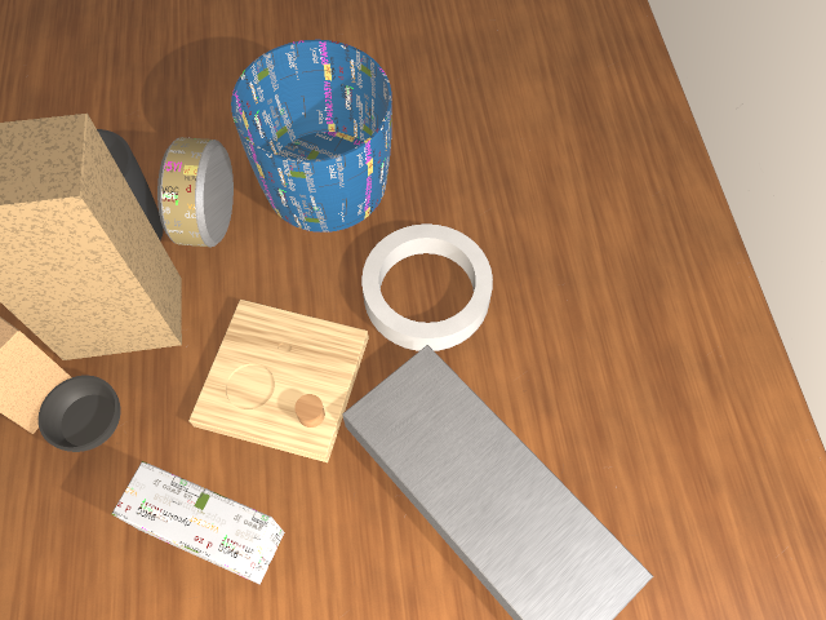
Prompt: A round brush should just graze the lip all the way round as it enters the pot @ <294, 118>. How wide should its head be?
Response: Around 11.7 cm

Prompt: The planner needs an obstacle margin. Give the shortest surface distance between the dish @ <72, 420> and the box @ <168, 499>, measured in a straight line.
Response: Around 4.9 cm

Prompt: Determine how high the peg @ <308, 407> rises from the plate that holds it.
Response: Around 1.7 cm

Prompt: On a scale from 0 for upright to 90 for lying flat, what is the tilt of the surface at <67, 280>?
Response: Around 0°

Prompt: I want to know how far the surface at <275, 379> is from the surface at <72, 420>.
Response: Around 15.2 cm

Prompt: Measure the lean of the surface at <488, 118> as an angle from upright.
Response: Around 90°

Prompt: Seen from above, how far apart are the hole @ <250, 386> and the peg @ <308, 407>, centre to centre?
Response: Around 5.2 cm

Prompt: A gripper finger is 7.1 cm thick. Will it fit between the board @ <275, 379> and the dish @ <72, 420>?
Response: No

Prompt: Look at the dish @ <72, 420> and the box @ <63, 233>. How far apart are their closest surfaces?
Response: Around 2.6 cm

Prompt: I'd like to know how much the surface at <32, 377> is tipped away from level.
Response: Around 90°

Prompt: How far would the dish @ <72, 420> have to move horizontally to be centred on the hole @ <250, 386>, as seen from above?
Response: Around 12.1 cm

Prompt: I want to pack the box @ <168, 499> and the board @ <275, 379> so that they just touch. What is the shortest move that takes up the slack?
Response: Around 4.3 cm

